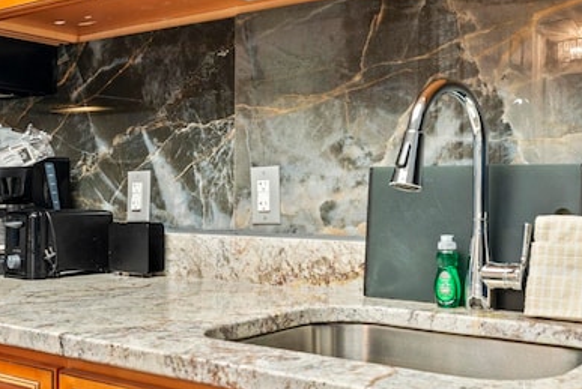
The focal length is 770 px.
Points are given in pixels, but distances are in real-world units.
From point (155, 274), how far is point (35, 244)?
0.96 ft

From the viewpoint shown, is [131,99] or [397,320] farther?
[131,99]

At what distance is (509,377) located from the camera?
125cm

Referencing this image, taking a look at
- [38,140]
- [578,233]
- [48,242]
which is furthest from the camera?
[38,140]

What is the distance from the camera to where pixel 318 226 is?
1723 mm

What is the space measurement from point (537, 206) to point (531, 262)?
0.41 ft

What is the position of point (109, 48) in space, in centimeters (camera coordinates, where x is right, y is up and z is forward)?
(-51, 41, 217)

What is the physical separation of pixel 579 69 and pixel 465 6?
265 millimetres

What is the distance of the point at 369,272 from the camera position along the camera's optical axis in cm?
153

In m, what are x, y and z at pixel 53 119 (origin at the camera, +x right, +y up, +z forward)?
(-0.72, 0.23, 2.34)

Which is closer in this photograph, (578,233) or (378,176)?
(578,233)

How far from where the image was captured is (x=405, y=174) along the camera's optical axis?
1239 millimetres

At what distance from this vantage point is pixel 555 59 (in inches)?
54.5

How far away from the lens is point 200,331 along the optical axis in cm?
121

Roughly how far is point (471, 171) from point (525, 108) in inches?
6.1

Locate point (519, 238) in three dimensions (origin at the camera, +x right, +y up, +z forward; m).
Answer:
(0.41, -0.08, 1.38)

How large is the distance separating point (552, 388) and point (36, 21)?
1647 millimetres

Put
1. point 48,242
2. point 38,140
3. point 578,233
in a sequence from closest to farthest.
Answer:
point 578,233 → point 48,242 → point 38,140

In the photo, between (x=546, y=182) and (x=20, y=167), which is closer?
(x=546, y=182)

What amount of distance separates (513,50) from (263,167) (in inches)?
25.5

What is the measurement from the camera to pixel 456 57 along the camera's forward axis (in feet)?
4.94

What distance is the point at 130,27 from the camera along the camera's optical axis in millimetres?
2079

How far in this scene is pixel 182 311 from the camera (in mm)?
1381
